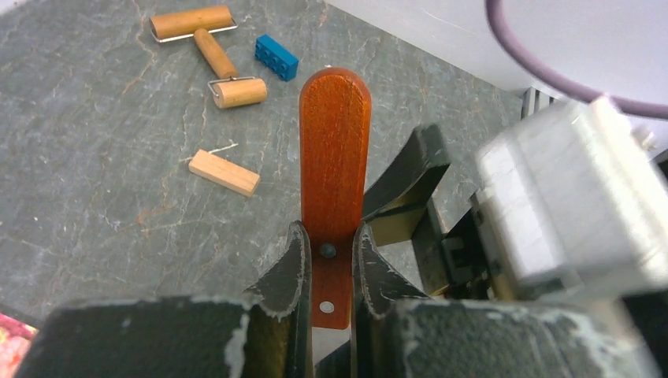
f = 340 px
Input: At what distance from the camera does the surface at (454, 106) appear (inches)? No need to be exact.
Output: Roughly 22 in from the viewpoint.
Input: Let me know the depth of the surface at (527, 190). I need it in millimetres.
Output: Depth: 77 mm.
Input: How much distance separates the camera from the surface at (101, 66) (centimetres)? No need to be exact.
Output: Maybe 42 cm.
